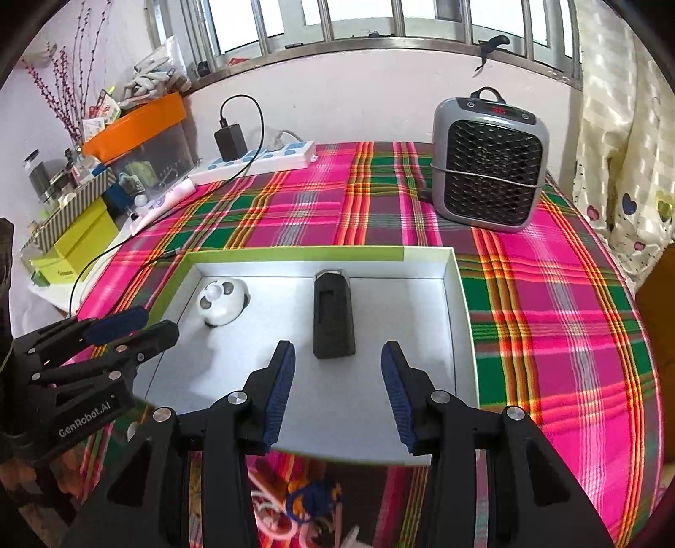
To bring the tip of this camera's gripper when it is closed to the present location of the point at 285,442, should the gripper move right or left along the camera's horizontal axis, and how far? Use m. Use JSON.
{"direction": "left", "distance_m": 0.033}

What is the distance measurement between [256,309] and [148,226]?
1.074 ft

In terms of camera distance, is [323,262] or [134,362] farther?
[323,262]

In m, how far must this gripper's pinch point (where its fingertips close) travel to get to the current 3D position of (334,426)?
0.054

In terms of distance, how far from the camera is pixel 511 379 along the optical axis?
0.141 metres

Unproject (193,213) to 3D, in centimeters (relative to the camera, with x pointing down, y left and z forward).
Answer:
(-11.1, 22.7, 35.9)

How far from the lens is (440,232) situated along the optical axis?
25.0cm

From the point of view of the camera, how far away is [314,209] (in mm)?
302

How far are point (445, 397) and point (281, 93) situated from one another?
0.592 m

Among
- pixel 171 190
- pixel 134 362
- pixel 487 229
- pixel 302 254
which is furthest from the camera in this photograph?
pixel 171 190

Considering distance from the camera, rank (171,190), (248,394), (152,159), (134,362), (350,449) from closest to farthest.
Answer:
(248,394)
(134,362)
(350,449)
(171,190)
(152,159)

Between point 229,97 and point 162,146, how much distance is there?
190 millimetres

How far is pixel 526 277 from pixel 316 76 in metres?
0.511

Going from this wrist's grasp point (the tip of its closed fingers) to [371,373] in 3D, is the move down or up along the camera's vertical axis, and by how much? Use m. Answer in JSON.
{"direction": "down", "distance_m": 0.024}

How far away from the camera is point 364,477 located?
12.0 centimetres

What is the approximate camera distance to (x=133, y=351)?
0.112 metres

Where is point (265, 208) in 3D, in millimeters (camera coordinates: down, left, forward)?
(-97, 93, 322)

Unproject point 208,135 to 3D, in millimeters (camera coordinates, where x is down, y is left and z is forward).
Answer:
(-373, 323, 525)

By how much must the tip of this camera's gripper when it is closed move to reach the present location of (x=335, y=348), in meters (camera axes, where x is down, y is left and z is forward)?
(0.006, 0.002, 0.035)

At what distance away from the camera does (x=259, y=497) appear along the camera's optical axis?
0.344 feet

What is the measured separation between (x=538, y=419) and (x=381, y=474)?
0.112 metres

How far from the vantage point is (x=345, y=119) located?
18.43 inches

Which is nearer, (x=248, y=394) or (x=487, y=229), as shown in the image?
(x=248, y=394)

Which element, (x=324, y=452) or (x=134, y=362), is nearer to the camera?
(x=134, y=362)

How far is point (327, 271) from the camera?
0.654 feet

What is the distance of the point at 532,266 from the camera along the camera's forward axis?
0.201 meters

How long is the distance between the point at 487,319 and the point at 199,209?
41.4cm
